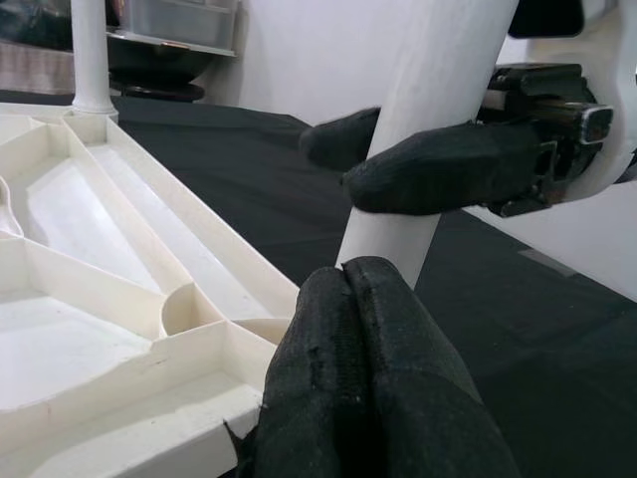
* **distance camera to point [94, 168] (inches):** 14.2
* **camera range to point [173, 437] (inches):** 5.9
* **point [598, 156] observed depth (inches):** 5.7
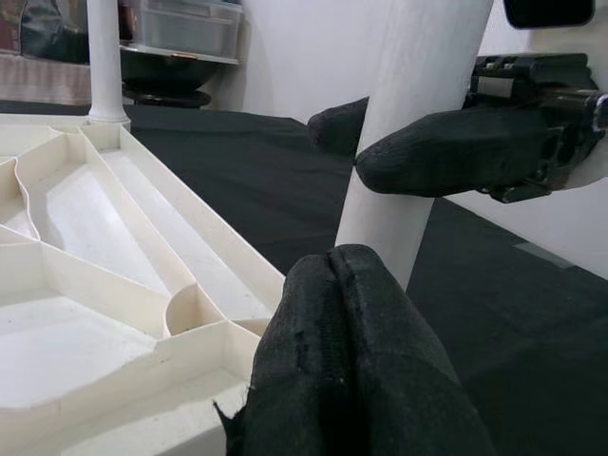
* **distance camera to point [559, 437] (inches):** 8.7
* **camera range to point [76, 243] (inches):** 11.0
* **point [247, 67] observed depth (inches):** 41.8
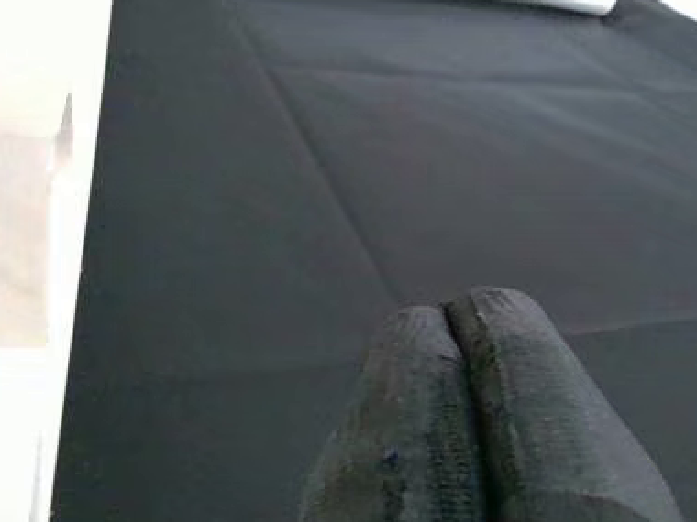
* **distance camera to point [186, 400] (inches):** 9.0
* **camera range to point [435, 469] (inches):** 2.5
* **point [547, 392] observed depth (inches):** 2.7
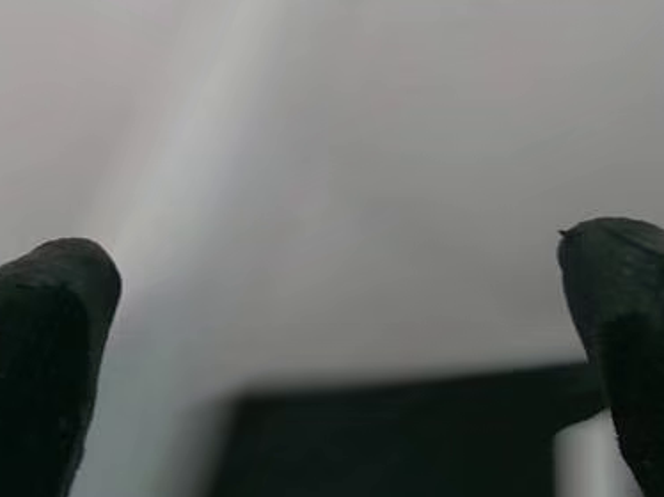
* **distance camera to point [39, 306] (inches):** 3.0
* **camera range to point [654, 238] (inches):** 3.3
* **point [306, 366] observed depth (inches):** 30.9
